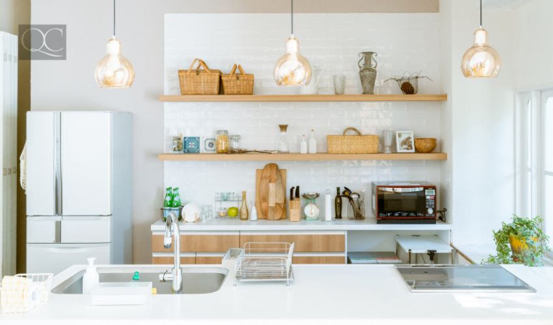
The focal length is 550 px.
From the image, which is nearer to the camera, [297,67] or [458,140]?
[297,67]

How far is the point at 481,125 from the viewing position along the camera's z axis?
4.88 meters

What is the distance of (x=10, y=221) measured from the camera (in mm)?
5043

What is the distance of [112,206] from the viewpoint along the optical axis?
15.6 feet

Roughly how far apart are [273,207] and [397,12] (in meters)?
2.21

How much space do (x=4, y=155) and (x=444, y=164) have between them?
4039mm

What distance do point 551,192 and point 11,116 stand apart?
4708 mm

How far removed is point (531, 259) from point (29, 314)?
293cm

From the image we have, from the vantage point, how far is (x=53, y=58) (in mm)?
5246

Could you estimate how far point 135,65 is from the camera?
524cm

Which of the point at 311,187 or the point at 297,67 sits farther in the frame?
the point at 311,187

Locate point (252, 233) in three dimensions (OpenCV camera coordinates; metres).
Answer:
(-0.22, 0.63, 4.81)

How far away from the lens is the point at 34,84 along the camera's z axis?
525 centimetres

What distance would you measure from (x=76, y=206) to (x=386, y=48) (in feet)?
10.5

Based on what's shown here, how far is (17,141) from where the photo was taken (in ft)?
18.0

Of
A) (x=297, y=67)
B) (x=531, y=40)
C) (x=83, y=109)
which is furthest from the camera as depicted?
(x=83, y=109)

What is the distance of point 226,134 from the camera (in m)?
5.18

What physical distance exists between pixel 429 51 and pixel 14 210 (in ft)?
13.8

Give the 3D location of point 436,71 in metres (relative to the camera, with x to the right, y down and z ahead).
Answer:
(1.53, -0.88, 5.24)

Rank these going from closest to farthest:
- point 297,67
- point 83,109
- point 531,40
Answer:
1. point 297,67
2. point 531,40
3. point 83,109

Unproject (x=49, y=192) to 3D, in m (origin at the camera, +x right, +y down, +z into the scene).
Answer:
(-1.95, 0.25, 4.68)

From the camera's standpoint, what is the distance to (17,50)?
5.14 m

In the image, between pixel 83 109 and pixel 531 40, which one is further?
pixel 83 109
